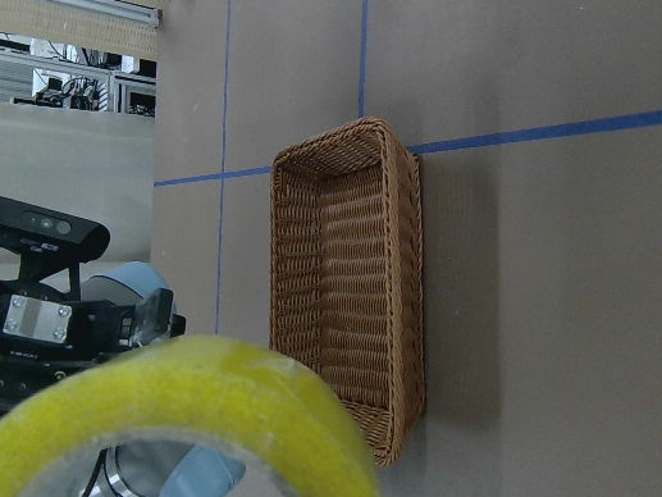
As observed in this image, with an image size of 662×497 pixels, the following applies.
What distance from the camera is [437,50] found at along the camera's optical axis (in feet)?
2.00

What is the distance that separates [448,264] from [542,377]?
0.14 metres

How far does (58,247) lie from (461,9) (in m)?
0.43

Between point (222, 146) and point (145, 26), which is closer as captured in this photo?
point (222, 146)

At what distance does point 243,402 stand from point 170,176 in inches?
49.05

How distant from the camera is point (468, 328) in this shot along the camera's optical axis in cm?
57.2

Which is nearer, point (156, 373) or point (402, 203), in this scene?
point (156, 373)

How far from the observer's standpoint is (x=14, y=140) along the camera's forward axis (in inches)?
67.51

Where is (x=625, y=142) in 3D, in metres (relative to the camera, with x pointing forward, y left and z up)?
(0.448, -0.219, 0.079)

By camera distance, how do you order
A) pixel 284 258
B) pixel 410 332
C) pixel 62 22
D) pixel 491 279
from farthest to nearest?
pixel 62 22, pixel 284 258, pixel 410 332, pixel 491 279

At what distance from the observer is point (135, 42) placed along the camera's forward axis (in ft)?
5.67

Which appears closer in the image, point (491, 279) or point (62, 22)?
point (491, 279)

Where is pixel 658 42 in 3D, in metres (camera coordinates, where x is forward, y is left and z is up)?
(0.428, -0.233, 0.147)

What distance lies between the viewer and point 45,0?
1.21 metres

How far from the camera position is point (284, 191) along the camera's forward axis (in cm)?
74.9

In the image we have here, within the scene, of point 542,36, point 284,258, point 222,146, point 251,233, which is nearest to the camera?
point 542,36

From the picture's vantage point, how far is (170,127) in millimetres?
1291

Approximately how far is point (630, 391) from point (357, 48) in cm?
48.6

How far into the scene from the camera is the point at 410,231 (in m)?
0.60

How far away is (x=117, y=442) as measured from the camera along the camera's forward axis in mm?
107

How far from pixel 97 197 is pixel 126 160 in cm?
15.0

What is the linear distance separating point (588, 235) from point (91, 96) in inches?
74.17

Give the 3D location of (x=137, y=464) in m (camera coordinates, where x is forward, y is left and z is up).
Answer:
(0.512, 0.169, -0.189)
